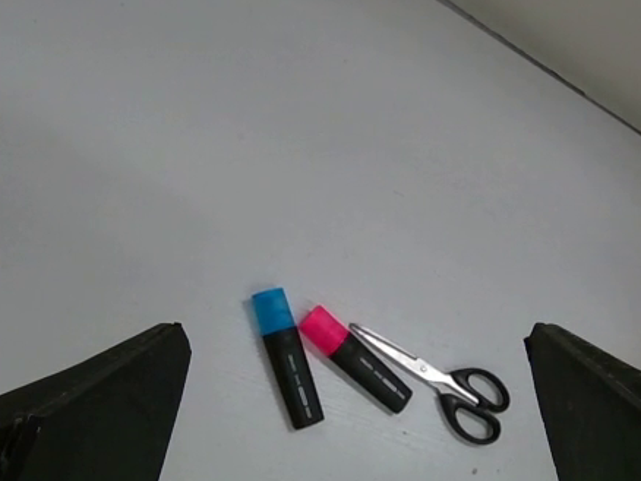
From where the picture was taken, point [508, 127] is about 0.62 m away.
The distance from the camera to point [489, 59] comes out to 0.66 m.
Straight-line distance, point [581, 247] to point [252, 108]: 0.37 m.
